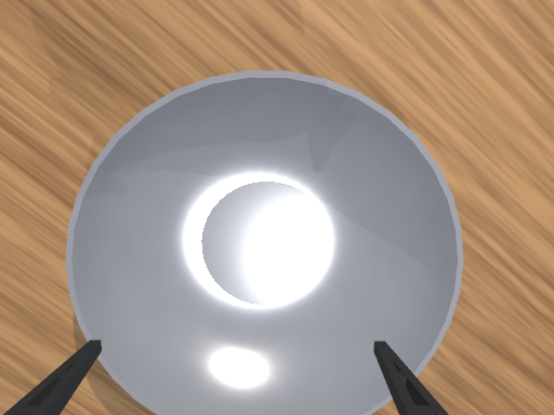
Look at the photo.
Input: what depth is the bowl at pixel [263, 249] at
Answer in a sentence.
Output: The bowl at pixel [263, 249] lies at roughly 25.7 cm from the camera.
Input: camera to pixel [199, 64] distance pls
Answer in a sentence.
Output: The photo places pixel [199, 64] at a depth of 23.5 cm.
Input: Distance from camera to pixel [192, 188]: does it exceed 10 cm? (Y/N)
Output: Y
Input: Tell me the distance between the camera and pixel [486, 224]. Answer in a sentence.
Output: Relative to the camera, pixel [486, 224] sits at a depth of 26.1 cm.
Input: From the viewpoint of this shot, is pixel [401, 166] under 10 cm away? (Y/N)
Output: N
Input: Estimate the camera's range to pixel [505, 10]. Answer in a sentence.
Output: The scene depth at pixel [505, 10] is 23.3 cm.
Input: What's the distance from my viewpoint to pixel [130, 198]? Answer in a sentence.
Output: Looking through the camera, pixel [130, 198] is about 22.6 cm away.
